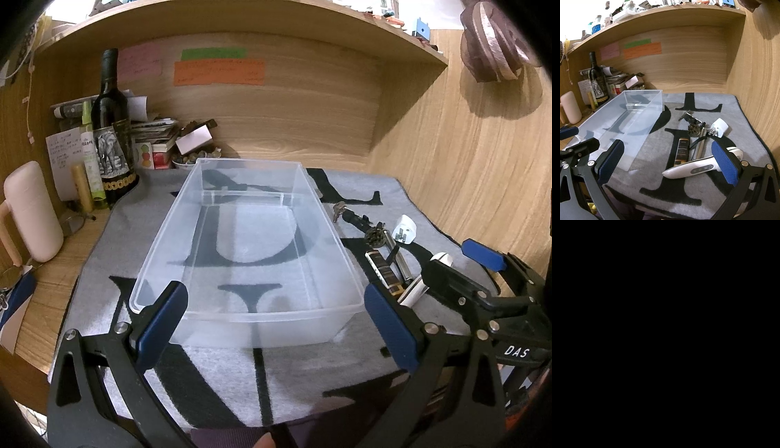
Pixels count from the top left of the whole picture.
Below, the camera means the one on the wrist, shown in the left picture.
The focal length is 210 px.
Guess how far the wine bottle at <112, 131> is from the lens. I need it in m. 0.231 m
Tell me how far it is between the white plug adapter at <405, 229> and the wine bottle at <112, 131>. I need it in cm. 49.0 cm
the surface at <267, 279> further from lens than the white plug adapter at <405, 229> no
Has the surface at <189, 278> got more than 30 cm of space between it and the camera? no
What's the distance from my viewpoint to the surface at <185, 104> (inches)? 15.6 in
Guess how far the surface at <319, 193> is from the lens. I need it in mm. 409 mm
